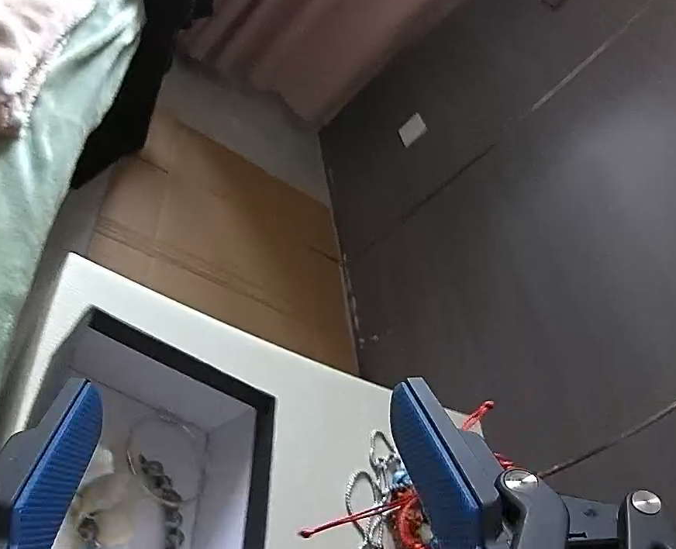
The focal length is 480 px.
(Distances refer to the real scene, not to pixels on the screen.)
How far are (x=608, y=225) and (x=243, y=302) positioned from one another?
0.764 m

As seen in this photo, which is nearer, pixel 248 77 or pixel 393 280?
pixel 393 280

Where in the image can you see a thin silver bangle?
(166, 443)

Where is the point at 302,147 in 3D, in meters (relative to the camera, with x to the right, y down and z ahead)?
(-0.115, -0.439, 1.619)

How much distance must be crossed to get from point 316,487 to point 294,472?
0.067ft

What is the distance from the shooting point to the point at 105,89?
415 millimetres

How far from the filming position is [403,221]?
1.250 m

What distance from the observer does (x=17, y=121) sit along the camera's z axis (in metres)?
0.251

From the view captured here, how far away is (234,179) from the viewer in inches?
48.42

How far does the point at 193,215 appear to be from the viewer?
1037 millimetres

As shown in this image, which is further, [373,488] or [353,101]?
[353,101]

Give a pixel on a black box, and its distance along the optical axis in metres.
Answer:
(257, 502), 0.195 metres

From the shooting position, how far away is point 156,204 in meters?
0.970

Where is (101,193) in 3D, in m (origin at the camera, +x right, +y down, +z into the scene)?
(-0.475, -0.165, 0.871)

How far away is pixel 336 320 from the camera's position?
1.202 metres

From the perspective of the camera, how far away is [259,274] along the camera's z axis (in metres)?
1.088

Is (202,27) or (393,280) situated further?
(202,27)

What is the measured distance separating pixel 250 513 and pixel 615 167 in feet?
3.055

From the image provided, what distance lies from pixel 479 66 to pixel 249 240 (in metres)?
0.817
